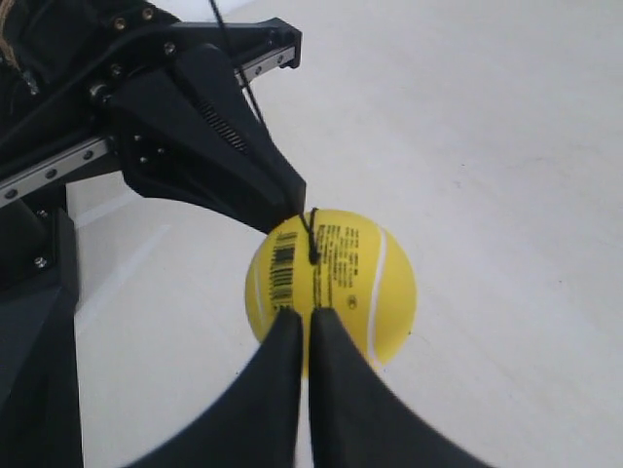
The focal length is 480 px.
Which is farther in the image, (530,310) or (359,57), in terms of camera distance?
(359,57)

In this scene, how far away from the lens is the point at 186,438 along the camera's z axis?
65 millimetres

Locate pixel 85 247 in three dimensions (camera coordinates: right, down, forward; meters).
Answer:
(-0.211, 0.030, 0.452)

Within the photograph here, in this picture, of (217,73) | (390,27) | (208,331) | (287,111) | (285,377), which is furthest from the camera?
(390,27)

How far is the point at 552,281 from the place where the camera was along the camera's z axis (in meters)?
0.30

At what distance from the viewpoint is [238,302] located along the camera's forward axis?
0.36 m

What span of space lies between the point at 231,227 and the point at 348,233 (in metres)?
0.29

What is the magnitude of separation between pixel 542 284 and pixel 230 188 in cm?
22.6

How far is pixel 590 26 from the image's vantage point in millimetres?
506

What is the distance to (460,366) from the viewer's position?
0.28 meters

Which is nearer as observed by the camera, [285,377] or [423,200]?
[285,377]

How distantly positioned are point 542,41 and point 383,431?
1.781 feet

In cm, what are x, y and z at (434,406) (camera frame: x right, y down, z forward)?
(6.9, 10.5, 26.7)

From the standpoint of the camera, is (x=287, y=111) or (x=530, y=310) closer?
(x=530, y=310)

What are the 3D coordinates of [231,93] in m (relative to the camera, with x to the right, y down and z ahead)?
(-0.029, -0.045, 0.176)

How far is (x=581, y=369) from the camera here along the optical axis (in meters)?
0.26

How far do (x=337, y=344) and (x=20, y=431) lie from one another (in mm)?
328

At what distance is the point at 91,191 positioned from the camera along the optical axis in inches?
20.52

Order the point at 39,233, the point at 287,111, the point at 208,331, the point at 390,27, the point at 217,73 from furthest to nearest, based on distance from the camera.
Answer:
1. the point at 390,27
2. the point at 287,111
3. the point at 39,233
4. the point at 208,331
5. the point at 217,73

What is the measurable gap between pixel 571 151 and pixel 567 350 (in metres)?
0.18

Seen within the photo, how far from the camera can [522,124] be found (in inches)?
16.56

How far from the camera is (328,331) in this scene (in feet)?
0.33

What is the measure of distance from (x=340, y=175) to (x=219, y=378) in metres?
0.20
